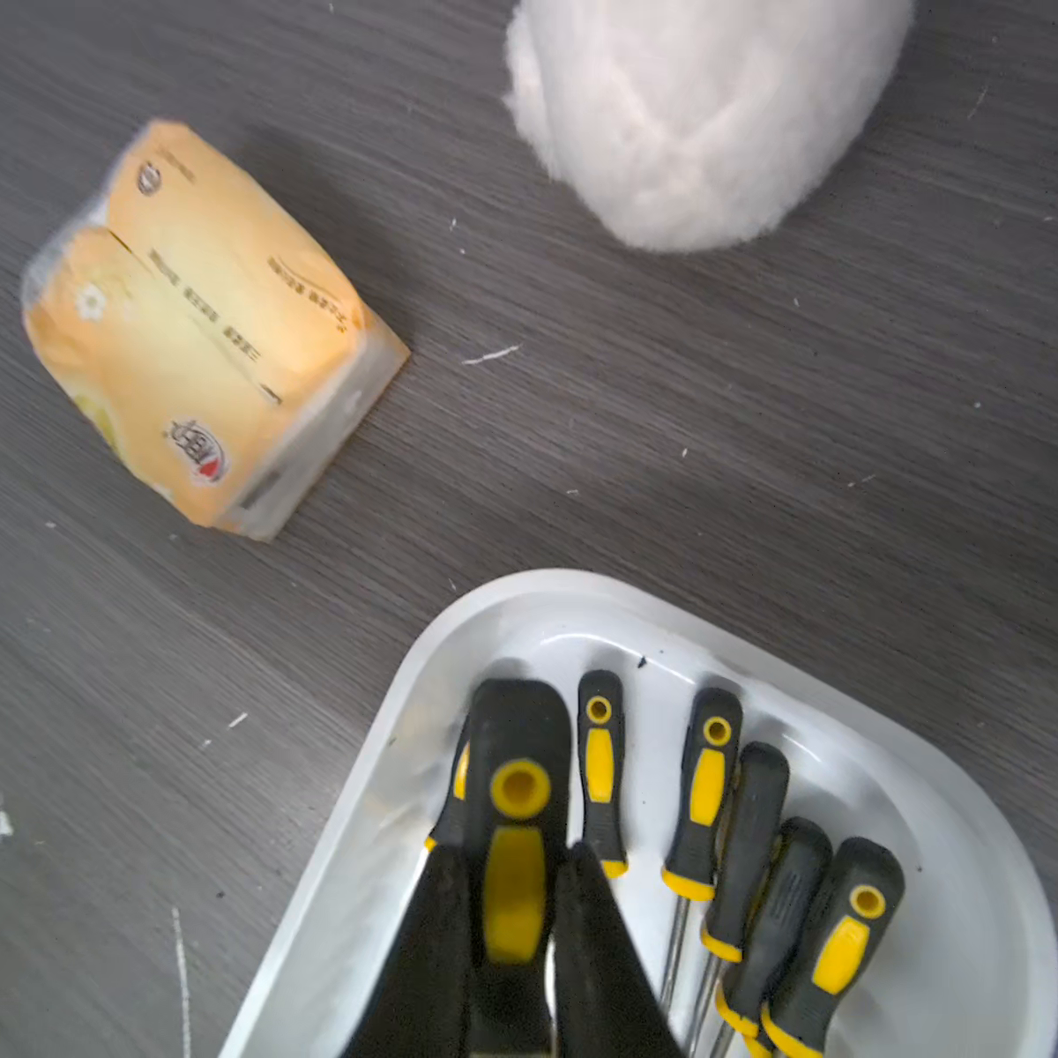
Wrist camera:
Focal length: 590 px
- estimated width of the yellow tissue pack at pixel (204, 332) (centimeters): 13
